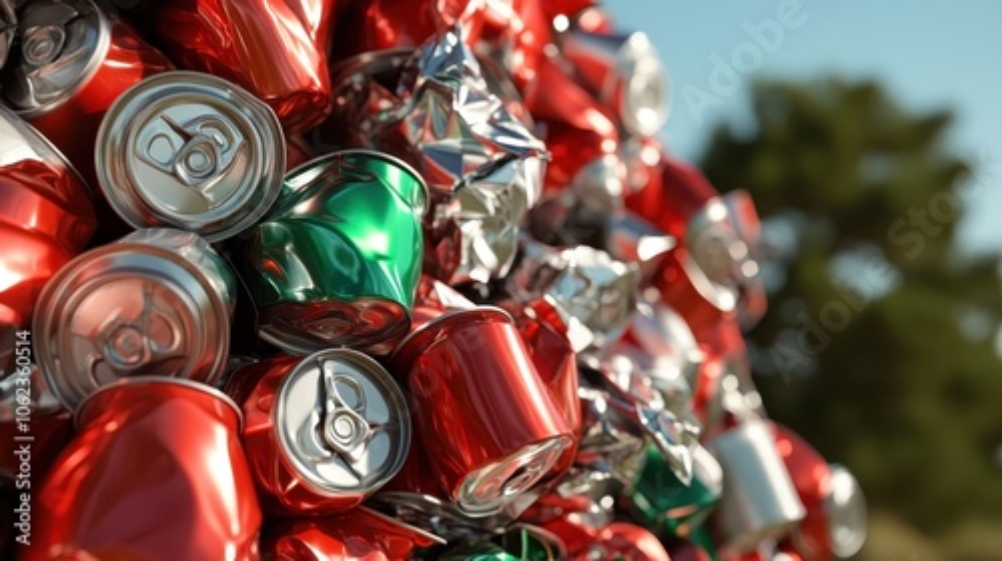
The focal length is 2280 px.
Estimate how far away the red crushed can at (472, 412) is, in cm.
72.4
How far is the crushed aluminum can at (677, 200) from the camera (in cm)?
98.9
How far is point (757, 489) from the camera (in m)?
0.955
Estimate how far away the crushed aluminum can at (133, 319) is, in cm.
67.9
